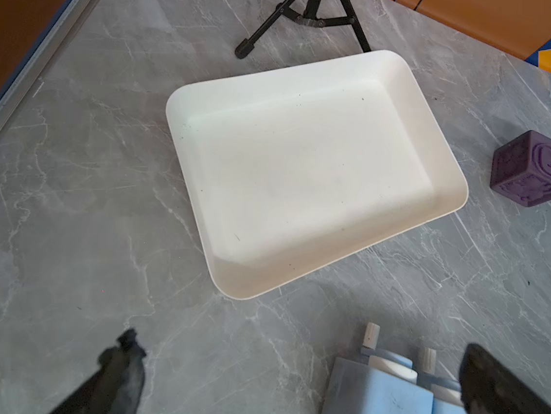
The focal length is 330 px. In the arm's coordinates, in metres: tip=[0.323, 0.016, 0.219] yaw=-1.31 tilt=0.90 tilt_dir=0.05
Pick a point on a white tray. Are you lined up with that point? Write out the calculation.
White tray: at (316, 159)
Spot straight below the gripper: (243, 340)
Gap right in the picture ≈ 0.066 m
Gap up in the picture ≈ 0.168 m
Picture right, in the arm's axes = (cos(yaw), sin(yaw)) = (cos(-1.31), sin(-1.31)) = (0.258, -0.966)
Picture up, in the arm's axes = (-sin(yaw), cos(yaw)) = (0.966, 0.258)
Move = gap right * picture right + gap up * picture up = 0.066 * (0.258, -0.966) + 0.168 * (0.966, 0.258) = (0.179, -0.020) m
Target = tip + move = (0.323, 0.016) + (0.179, -0.020) = (0.502, -0.004) m
Length of the move = sqrt(0.179^2 + (-0.020)^2) = 0.180 m
Lined up (within 0.02 m)? 0.180 >= 0.02, so no
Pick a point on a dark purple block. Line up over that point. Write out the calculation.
Dark purple block: at (530, 173)
Spot straight below the gripper: (243, 340)
Gap right in the picture ≈ 0.297 m
Gap up in the picture ≈ 0.155 m
Picture right, in the arm's axes = (cos(yaw), sin(yaw)) = (cos(-1.31), sin(-1.31)) = (0.258, -0.966)
Picture up, in the arm's axes = (-sin(yaw), cos(yaw)) = (0.966, 0.258)
Move = gap right * picture right + gap up * picture up = 0.297 * (0.258, -0.966) + 0.155 * (0.966, 0.258) = (0.226, -0.247) m
Target = tip + move = (0.323, 0.016) + (0.226, -0.247) = (0.549, -0.231) m
Length of the move = sqrt(0.226^2 + (-0.247)^2) = 0.335 m
Lined up to begin with (within 0.02 m)? 0.335 >= 0.02, so no
